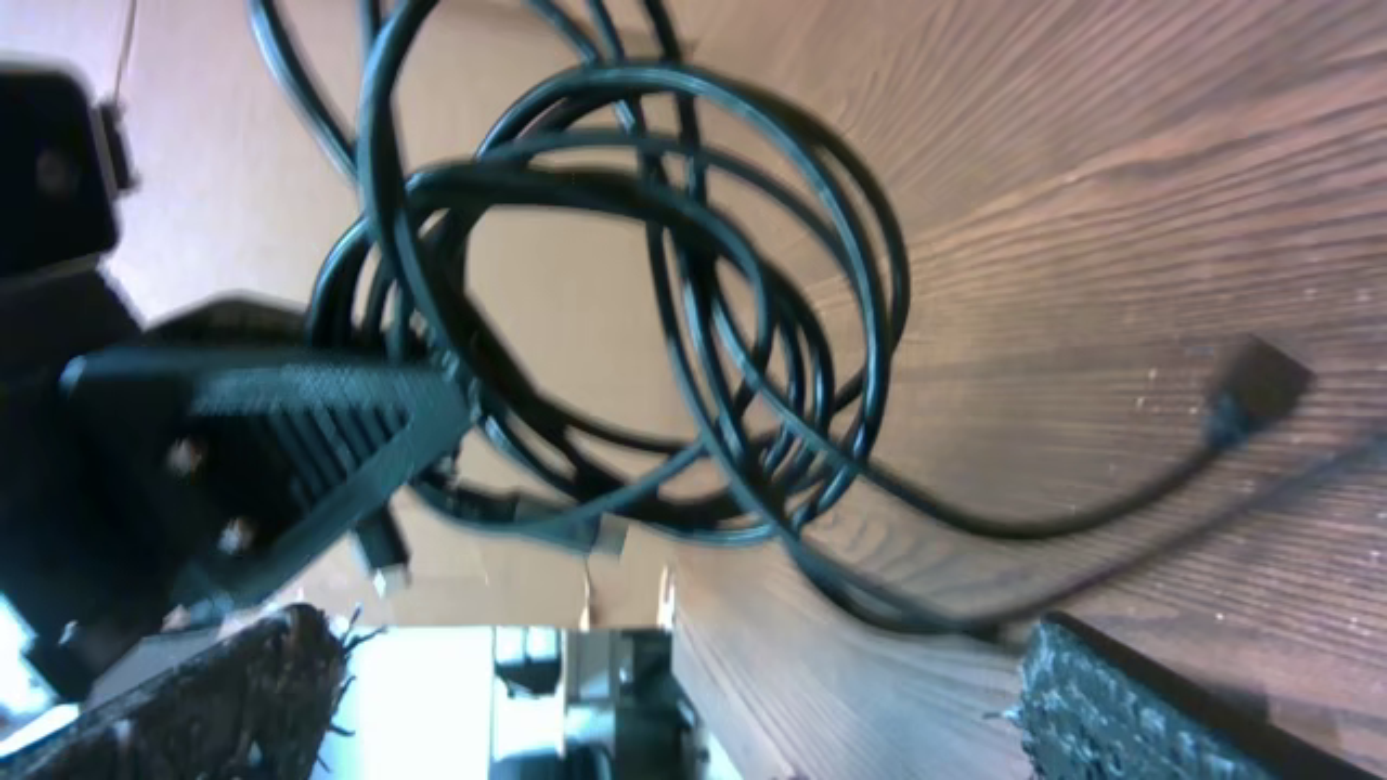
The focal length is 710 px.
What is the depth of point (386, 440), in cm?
15.2
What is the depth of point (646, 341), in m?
0.927
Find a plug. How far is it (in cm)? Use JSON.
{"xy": [1264, 382], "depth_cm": 20.7}
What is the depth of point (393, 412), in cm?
15.1
